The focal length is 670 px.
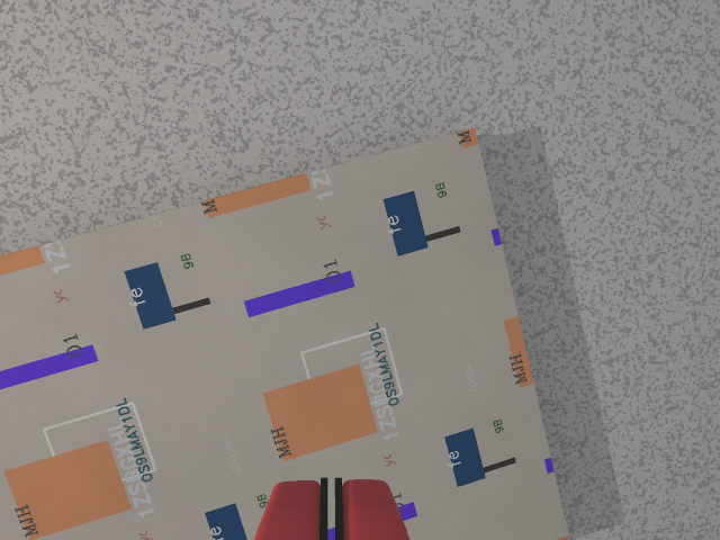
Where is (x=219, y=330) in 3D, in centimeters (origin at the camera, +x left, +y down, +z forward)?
(4.1, 1.8, 19.9)

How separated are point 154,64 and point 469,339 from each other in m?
0.126

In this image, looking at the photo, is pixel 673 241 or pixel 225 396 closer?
pixel 225 396

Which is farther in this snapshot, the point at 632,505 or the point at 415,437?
the point at 632,505

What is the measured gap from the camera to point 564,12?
0.213m

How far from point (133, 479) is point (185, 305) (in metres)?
0.055

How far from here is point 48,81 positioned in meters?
0.195

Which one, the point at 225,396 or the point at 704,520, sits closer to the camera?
the point at 225,396

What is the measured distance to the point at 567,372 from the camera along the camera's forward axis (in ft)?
0.756

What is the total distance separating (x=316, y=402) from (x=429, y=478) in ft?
0.147

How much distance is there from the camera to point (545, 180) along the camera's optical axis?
0.721 feet

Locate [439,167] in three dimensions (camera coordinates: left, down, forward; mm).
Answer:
(-24, -31, 201)

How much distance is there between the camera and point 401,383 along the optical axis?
209 mm

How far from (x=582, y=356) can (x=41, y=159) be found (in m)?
0.183

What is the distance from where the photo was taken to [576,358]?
23.0 cm

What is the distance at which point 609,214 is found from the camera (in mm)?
224

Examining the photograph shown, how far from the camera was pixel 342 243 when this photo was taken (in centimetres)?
20.0
